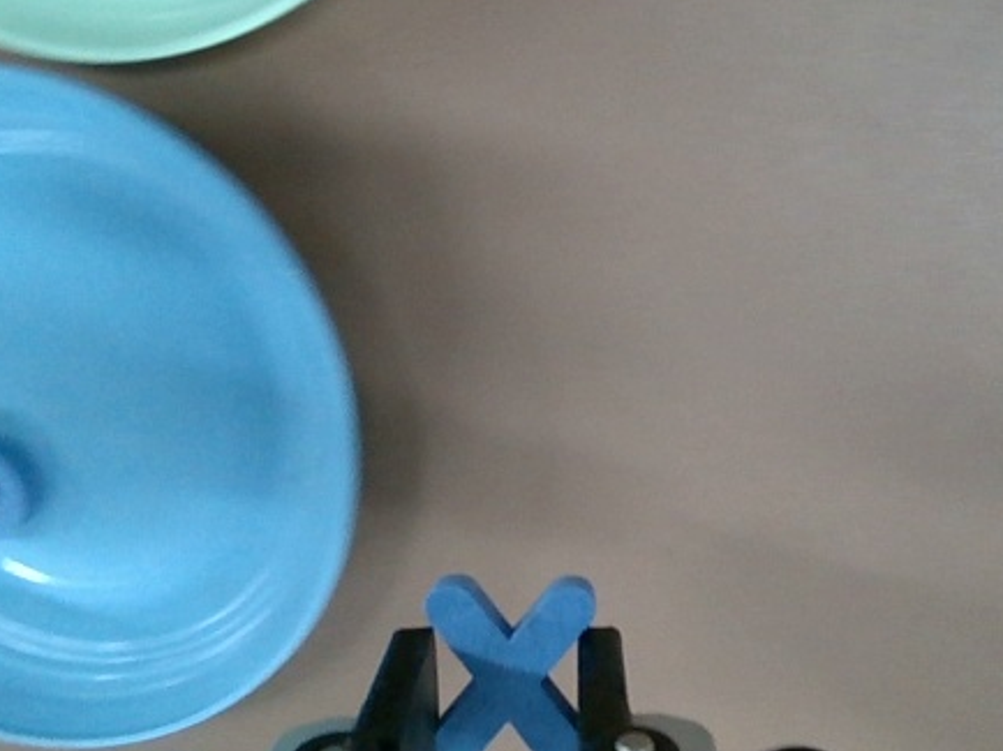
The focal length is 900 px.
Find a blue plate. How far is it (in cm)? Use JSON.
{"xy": [88, 447], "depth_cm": 27.4}
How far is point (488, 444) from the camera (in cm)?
26.3
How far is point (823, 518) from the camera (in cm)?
25.7
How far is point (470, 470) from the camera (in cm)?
26.6
